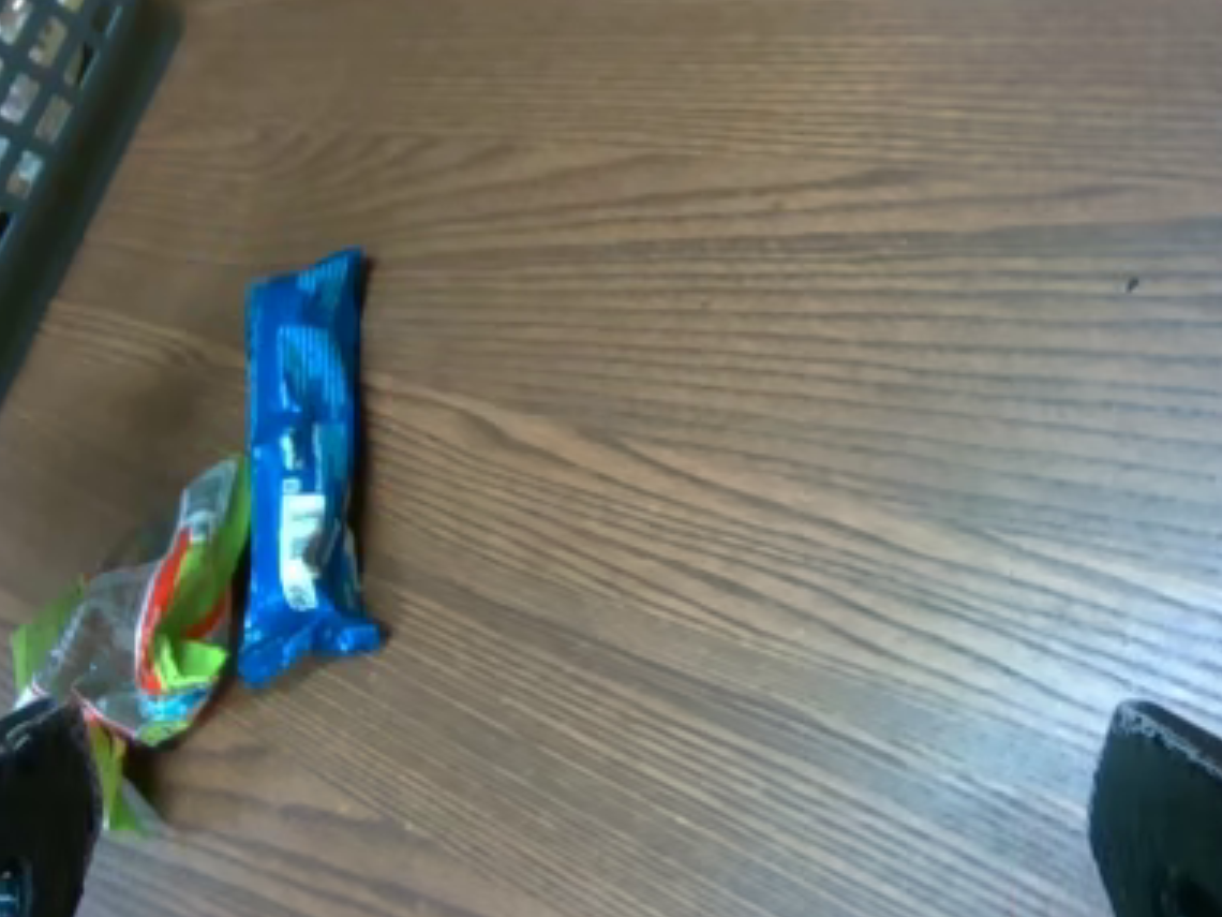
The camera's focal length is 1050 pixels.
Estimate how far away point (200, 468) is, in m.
0.514
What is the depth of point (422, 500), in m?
0.437
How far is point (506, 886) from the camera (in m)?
0.361
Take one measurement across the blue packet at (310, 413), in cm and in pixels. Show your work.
True size ≈ 17.2 cm
Edges: (310, 268), (310, 651)
Size in the image = 651 - 268 = 383 px
